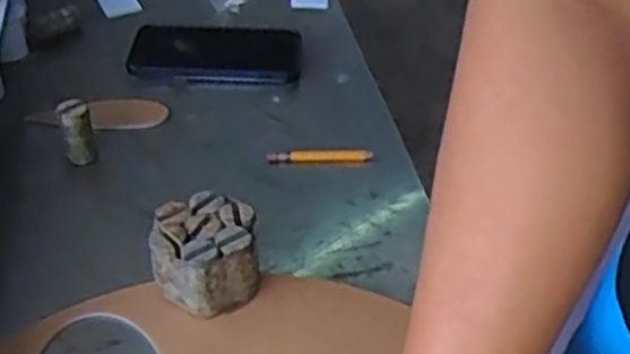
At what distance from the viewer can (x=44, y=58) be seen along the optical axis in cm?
78.6

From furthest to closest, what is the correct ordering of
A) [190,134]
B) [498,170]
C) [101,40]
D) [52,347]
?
[101,40] > [190,134] > [52,347] > [498,170]

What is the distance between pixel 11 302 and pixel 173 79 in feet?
0.903

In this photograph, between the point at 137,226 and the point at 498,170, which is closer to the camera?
the point at 498,170

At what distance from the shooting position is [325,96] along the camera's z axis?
77.0 cm

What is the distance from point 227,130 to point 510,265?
16.02 inches

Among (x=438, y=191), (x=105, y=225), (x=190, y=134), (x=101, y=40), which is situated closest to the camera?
(x=438, y=191)

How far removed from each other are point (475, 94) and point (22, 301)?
368 millimetres

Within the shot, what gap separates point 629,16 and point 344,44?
47.5 cm

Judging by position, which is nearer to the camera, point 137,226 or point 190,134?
point 137,226

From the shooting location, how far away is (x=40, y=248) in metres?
0.625

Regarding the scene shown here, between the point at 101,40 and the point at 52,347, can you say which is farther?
the point at 101,40

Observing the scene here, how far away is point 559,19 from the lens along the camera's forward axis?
0.343 meters

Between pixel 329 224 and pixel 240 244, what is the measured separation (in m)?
0.111

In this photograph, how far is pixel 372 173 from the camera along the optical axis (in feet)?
2.234

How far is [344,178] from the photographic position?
0.679m

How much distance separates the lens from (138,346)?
1.790 ft

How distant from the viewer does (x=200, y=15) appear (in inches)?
34.25

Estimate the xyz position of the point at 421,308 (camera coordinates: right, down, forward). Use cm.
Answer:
(4.7, 5.9, 37.2)

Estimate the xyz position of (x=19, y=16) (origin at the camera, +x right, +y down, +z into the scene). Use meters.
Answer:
(-0.282, -0.154, 0.788)

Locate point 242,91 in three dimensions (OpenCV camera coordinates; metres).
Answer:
(-0.067, -0.080, 0.771)

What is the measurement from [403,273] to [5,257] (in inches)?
11.63

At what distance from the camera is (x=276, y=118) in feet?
2.427
